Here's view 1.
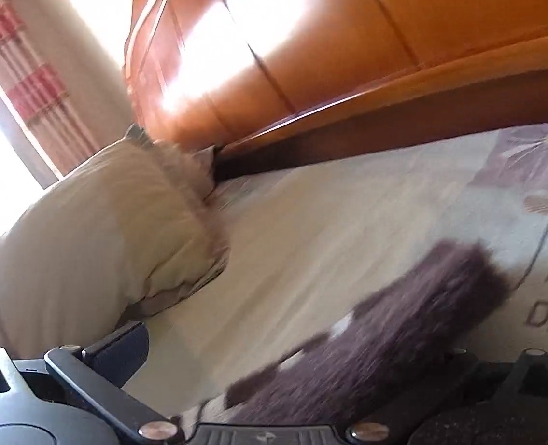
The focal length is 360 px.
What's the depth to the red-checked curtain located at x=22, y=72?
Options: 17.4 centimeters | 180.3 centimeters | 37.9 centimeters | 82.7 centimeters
180.3 centimeters
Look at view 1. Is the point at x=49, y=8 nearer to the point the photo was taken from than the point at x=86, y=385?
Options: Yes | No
No
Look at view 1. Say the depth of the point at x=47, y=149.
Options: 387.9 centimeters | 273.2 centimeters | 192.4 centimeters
192.4 centimeters
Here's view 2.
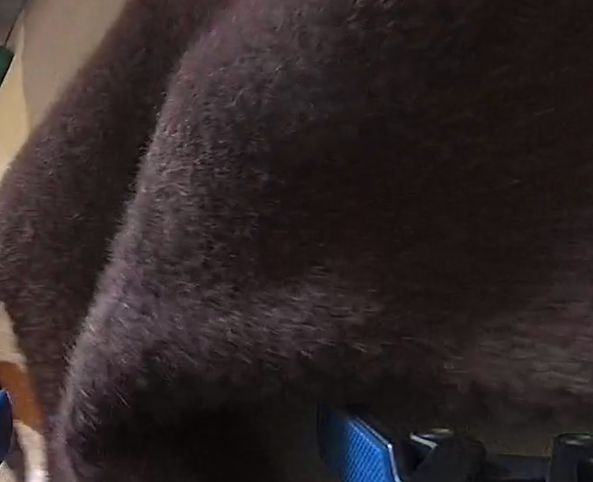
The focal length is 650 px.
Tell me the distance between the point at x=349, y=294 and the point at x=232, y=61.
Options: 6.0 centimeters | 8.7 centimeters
6.0 centimeters
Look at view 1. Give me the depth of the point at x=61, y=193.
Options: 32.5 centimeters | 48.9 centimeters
48.9 centimeters
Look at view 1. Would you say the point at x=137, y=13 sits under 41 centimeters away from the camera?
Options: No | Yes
No
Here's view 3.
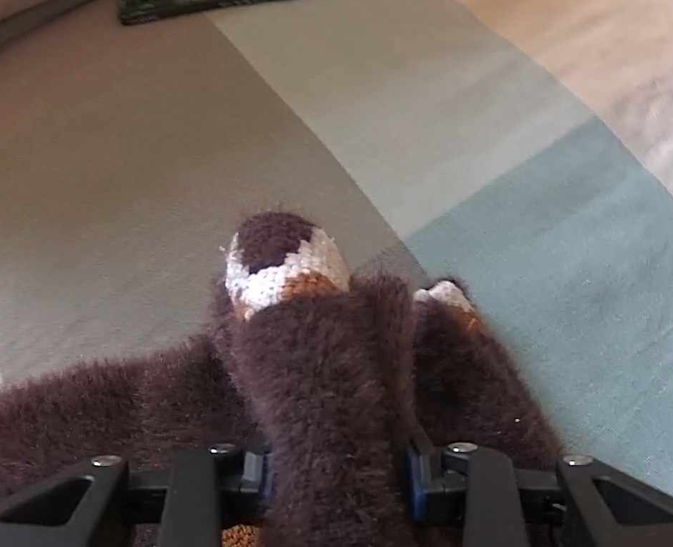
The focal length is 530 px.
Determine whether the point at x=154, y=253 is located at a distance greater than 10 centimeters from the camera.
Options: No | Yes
Yes
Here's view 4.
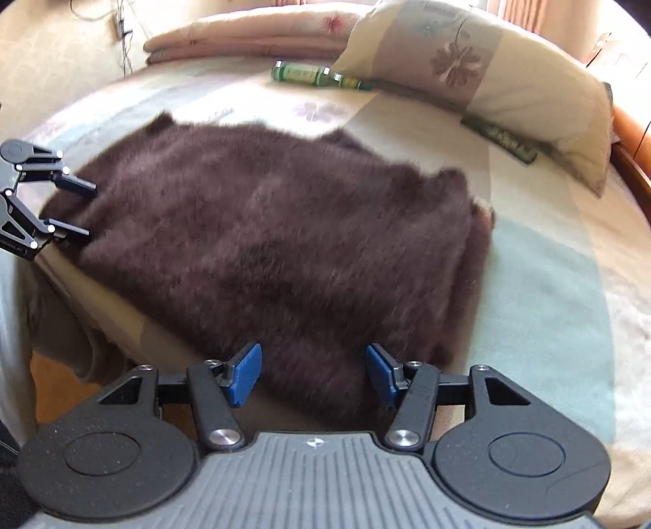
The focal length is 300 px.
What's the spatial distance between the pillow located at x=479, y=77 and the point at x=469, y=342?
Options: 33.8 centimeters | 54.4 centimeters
54.4 centimeters
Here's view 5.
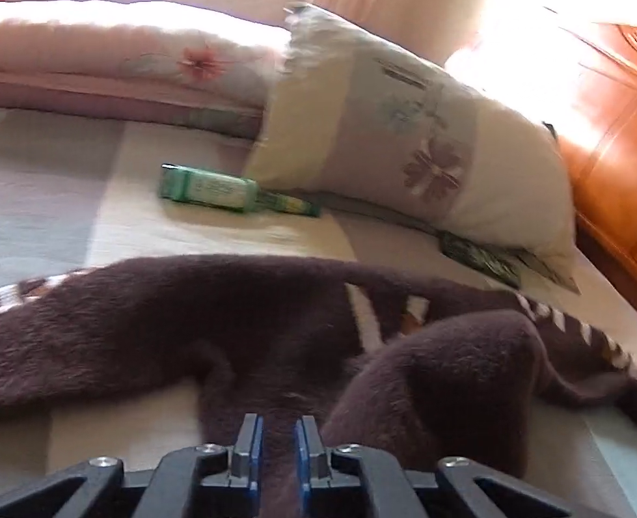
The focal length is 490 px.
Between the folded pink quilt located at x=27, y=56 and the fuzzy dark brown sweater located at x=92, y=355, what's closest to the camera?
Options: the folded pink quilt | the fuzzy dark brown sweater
the fuzzy dark brown sweater
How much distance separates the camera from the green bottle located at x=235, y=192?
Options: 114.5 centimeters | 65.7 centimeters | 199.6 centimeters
65.7 centimeters
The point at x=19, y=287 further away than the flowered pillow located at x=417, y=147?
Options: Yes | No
No
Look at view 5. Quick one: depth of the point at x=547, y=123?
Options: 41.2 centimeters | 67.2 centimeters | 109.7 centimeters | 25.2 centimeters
109.7 centimeters
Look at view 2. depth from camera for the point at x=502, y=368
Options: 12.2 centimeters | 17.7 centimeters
12.2 centimeters
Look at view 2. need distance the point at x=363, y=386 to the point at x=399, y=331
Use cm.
1.4 centimeters.
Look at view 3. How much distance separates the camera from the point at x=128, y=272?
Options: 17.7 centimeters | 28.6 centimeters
28.6 centimeters
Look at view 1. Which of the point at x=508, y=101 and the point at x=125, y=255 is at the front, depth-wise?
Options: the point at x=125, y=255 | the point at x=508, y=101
the point at x=508, y=101
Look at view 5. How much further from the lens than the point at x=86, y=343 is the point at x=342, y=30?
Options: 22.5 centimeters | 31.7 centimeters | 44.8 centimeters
44.8 centimeters
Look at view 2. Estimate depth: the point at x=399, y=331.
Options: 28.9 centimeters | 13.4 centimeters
13.4 centimeters
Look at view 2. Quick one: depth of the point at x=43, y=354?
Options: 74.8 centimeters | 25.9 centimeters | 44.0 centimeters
25.9 centimeters
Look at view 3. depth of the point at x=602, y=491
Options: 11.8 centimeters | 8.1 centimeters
8.1 centimeters
